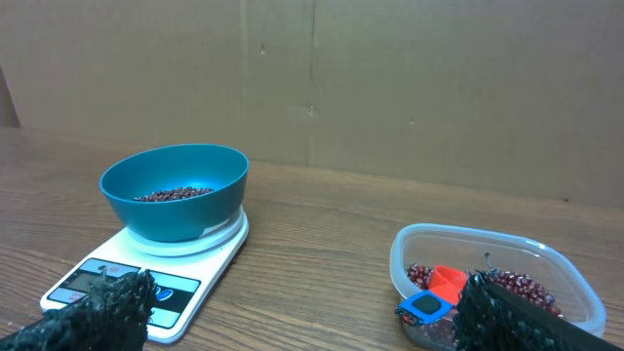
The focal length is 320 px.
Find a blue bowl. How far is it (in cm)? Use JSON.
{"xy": [193, 165], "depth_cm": 45.8}
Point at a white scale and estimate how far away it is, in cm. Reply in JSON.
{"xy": [187, 264], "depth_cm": 34.5}
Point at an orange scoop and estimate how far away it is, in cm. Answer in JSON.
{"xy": [447, 282], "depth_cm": 26.6}
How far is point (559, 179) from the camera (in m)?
0.540
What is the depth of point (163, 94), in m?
0.696
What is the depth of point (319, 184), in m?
0.583
